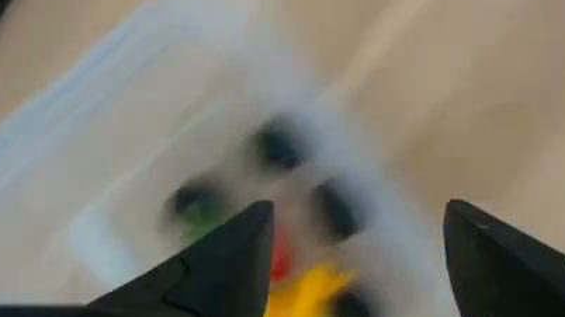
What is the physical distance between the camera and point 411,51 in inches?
7.71

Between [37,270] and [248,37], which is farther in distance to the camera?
[37,270]

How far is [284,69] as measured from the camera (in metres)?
0.21

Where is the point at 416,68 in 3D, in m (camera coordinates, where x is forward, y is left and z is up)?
(0.196, -0.060, 0.040)

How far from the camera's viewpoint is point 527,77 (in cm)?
18.9

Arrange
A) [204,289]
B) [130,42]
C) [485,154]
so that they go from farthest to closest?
[130,42]
[485,154]
[204,289]

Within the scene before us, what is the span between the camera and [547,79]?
18.8cm

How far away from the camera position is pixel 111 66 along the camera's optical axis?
218 mm

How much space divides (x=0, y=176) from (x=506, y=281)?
0.24m

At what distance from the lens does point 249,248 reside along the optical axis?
0.270 ft

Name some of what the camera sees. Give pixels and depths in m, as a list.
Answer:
- tupperware [49,170]: 0.228 m

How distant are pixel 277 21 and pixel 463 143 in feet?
0.33

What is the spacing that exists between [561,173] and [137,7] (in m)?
0.21

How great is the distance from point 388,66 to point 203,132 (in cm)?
9.0

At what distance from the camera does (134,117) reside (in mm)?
219

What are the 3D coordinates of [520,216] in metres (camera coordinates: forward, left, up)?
(0.196, -0.107, -0.026)

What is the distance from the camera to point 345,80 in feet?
0.66

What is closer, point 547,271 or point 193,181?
point 547,271
